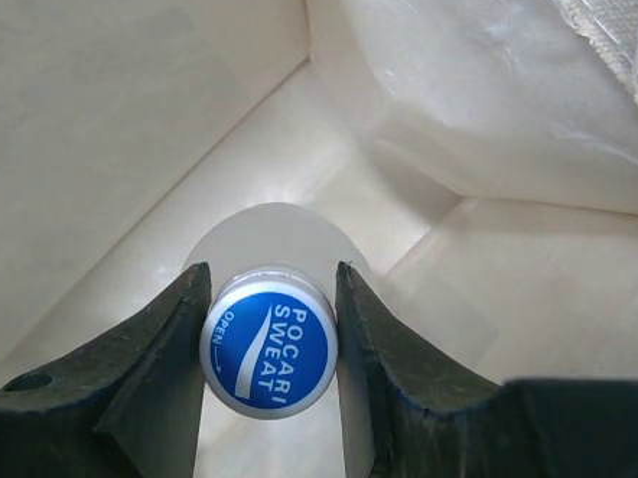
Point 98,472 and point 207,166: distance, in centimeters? A string stretched from point 98,472 to point 207,166 would measure 26.6 cm.
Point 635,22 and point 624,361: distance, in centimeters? A string stretched from point 635,22 to point 624,361 would measure 6.3 cm.
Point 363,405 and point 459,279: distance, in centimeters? A string stretched from point 363,405 to point 459,279 would measure 16.1 cm.
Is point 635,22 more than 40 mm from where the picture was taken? Yes
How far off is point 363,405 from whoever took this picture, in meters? Along the camera's viewing axis, point 363,405 is 0.081 m out.
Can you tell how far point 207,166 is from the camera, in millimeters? Point 207,166 has a depth from the camera of 320 mm.
